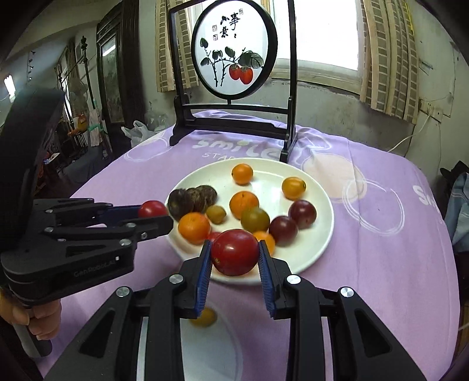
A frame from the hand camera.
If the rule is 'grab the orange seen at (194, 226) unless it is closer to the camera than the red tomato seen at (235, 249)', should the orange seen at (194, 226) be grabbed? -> yes
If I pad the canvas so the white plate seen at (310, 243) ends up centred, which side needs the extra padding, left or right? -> right
